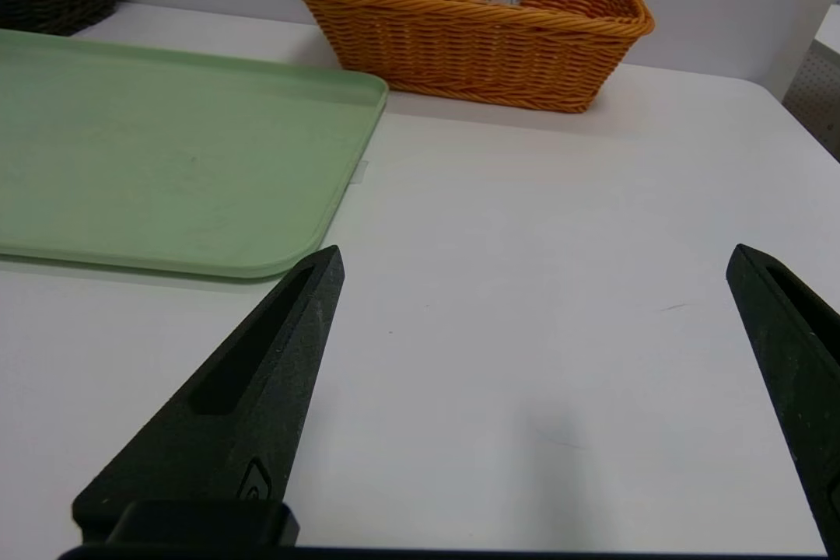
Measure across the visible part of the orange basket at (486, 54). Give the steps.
True span ≈ 24.5 cm
Opposite edges: (337, 56), (624, 56)
Apparent span = 624 - 337 = 287 px
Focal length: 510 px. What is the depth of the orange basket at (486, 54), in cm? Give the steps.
Depth = focal length * true span / apparent span = 510 * 24.5 / 287 = 43.5 cm
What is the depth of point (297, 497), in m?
0.182
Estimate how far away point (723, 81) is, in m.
0.580
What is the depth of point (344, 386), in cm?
21.9
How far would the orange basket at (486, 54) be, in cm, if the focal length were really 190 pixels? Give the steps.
Depth = focal length * true span / apparent span = 190 * 24.5 / 287 = 16.2 cm
